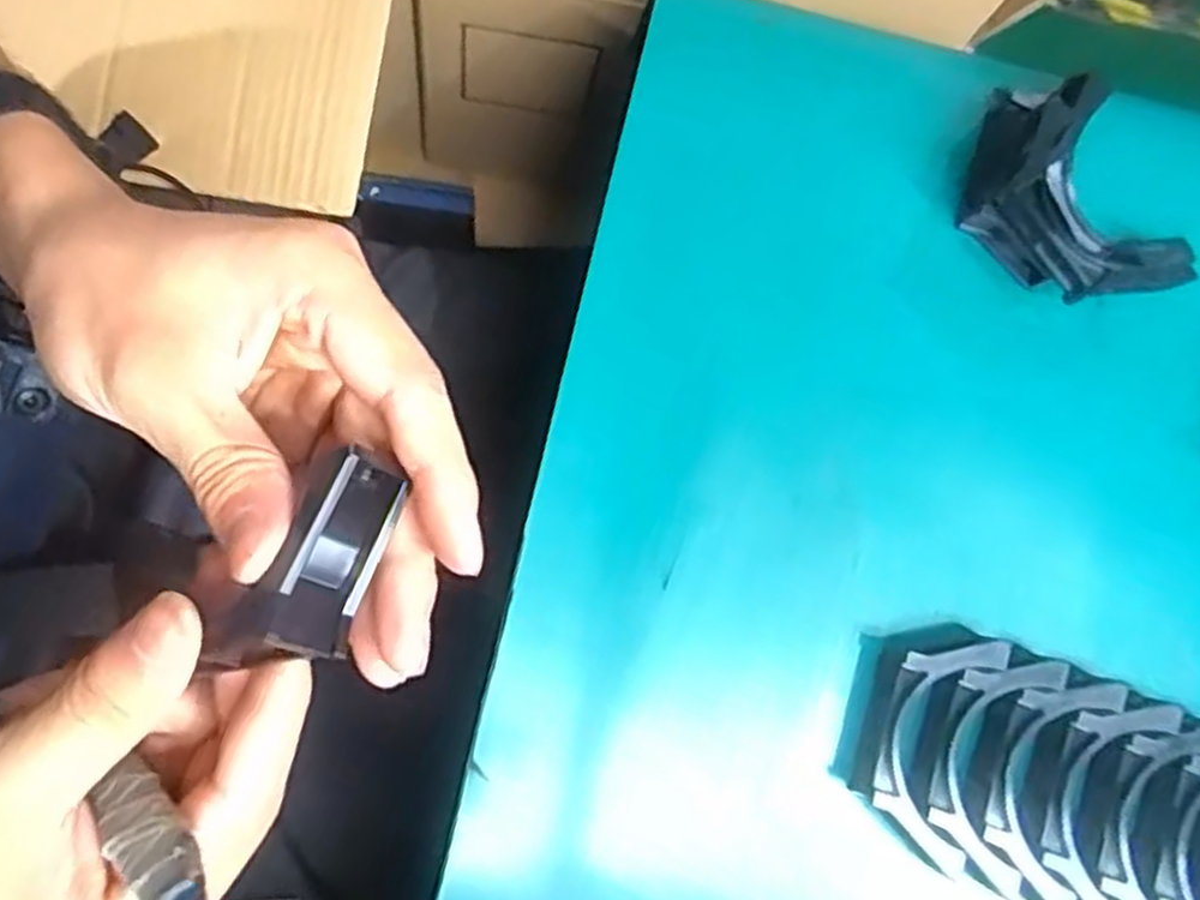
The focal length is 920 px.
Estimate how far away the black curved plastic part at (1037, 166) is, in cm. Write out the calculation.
Endpoints: (974, 238), (1186, 240)
Actual span ≈ 9.3 cm
Apparent span = sqrt((1186 - 974)^2 + (240 - 238)^2) = 212 px
Distance from the camera = focal length * actual span / apparent span = 920 * 9.3 / 212 = 40.4 cm
